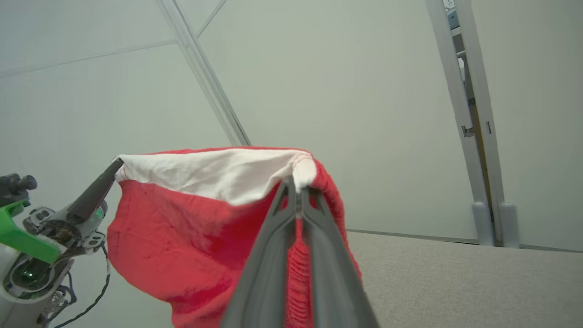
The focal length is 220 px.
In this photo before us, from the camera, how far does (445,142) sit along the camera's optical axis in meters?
0.68

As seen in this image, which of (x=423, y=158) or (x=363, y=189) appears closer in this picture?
(x=423, y=158)

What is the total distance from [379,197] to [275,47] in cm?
73.2

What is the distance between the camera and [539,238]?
2.027 ft

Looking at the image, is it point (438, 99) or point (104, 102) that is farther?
point (104, 102)

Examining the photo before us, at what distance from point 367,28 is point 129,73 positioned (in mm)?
917

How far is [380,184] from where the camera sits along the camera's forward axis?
887 mm

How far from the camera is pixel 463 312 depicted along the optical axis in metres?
0.33

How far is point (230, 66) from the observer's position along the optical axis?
1.08m

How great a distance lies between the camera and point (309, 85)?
0.88m

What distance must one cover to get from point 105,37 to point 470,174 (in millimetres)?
1386

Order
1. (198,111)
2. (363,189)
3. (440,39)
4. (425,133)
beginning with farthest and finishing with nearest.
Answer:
(198,111) → (363,189) → (425,133) → (440,39)

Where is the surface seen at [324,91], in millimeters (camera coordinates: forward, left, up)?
(853, -130, 270)

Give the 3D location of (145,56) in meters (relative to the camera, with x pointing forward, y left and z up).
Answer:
(0.939, 0.618, 0.453)

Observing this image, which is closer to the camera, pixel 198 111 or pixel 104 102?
pixel 104 102

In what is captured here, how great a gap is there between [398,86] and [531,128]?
34.2 centimetres

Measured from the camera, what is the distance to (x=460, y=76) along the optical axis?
587 millimetres

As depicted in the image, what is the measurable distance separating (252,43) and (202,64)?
12.07 inches

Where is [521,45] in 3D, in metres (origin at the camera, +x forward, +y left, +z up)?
(0.479, -0.523, 0.268)

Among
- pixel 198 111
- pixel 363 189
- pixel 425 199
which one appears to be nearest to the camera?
pixel 425 199

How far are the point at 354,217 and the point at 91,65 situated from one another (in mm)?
1232

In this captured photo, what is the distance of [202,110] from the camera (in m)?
1.09

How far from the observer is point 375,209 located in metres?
0.95
